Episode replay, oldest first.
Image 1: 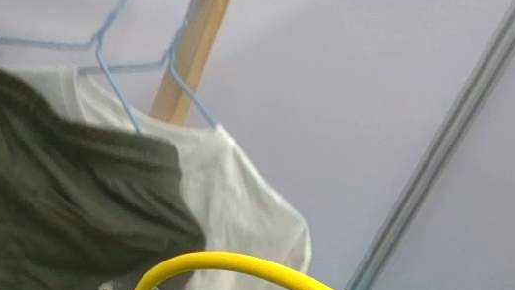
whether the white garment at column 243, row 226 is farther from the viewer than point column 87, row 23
no

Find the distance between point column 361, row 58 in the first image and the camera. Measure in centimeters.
97.6

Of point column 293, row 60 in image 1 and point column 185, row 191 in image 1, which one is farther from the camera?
point column 293, row 60 in image 1

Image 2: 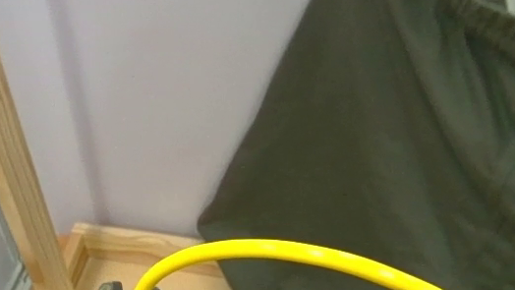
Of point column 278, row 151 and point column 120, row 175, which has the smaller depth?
point column 278, row 151

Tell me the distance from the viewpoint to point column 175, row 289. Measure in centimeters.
74.2

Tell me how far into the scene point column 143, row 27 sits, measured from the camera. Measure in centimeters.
58.1

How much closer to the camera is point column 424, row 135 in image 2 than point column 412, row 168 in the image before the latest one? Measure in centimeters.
66.5

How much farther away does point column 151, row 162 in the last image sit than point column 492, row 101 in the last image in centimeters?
26.6

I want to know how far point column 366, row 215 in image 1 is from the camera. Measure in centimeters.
114.7

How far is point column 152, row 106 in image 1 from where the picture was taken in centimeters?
68.8

